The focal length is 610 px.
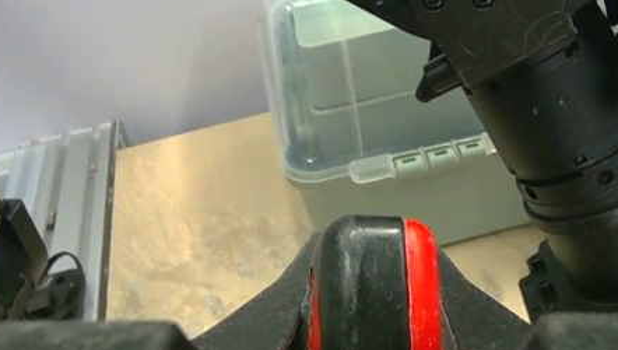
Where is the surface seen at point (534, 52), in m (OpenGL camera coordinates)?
(0.067, 0.036, -0.171)

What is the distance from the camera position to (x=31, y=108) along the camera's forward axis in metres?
0.61

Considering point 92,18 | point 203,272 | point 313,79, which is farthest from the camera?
point 92,18

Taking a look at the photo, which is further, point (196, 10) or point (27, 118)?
point (27, 118)

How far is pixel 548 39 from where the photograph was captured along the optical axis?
16.2cm

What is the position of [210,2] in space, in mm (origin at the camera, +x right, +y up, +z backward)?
(-92, 164, -578)

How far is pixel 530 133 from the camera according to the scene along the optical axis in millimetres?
190

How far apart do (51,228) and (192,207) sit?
0.387ft

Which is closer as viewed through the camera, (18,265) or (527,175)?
(527,175)

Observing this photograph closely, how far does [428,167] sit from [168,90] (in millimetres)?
353

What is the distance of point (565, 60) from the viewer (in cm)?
17.5

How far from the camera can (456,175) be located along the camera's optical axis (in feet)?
1.24

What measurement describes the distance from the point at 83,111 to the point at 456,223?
1.295ft

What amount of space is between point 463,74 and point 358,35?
0.510 feet

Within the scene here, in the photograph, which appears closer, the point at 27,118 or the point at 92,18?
the point at 92,18

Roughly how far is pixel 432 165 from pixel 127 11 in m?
0.35

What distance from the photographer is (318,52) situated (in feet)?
1.06

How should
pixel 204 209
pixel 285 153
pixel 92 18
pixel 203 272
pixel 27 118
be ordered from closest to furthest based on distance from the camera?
pixel 285 153 → pixel 203 272 → pixel 204 209 → pixel 92 18 → pixel 27 118

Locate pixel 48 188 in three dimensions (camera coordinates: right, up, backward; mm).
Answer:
(-231, -10, -578)

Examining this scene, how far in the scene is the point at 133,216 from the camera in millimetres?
536

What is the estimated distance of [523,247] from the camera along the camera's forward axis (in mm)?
434

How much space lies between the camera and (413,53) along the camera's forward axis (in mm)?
329

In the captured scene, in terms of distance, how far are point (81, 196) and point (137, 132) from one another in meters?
0.11
